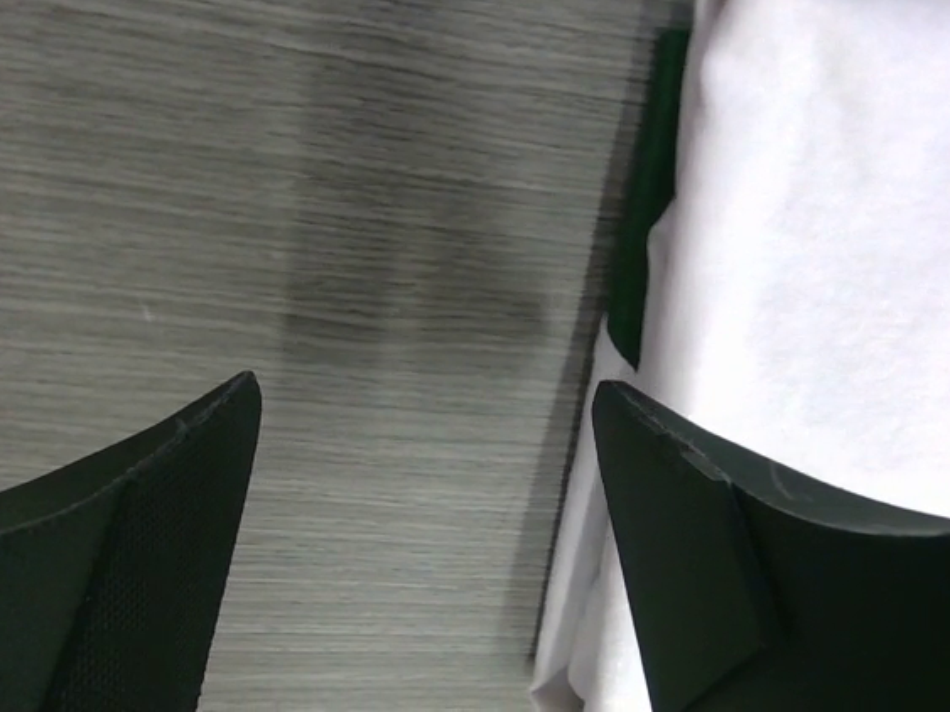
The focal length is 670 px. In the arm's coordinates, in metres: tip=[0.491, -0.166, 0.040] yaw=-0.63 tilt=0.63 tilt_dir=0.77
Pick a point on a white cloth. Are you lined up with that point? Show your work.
White cloth: pixel (814, 314)
Spot straight below the gripper: (422, 360)
Gap right in the picture ≈ 0.087 m
Gap up in the picture ≈ 0.016 m
Picture right, in the arm's axes = (cos(yaw), sin(yaw)) = (cos(-0.63), sin(-0.63)) = (0.808, -0.589)
Picture up, in the arm's axes = (-sin(yaw), cos(yaw)) = (0.589, 0.808)
Move = gap right × picture right + gap up × picture up = 0.087 × (0.808, -0.589) + 0.016 × (0.589, 0.808) = (0.080, -0.038) m
New position = tip + move = (0.491, -0.166) + (0.080, -0.038) = (0.571, -0.204) m
Distance to move = √(0.080² + (-0.038)²) = 0.089 m
Lined up (within 0.02 m)? 0.089 ≥ 0.02, so no
